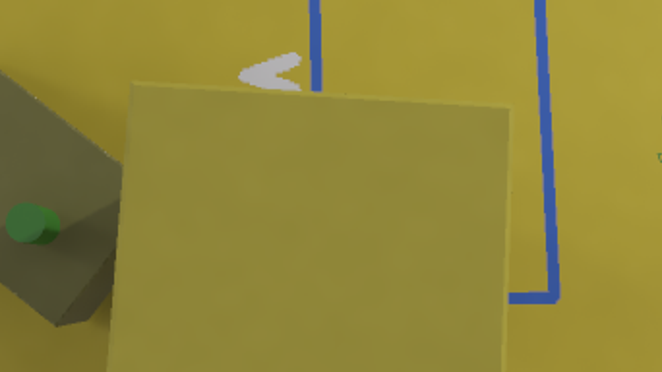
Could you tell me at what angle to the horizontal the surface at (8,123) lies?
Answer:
~0°.
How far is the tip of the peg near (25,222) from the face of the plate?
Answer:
~2 centimetres.
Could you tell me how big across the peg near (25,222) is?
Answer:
~1 centimetre.
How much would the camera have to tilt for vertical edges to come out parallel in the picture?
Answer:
~85°.
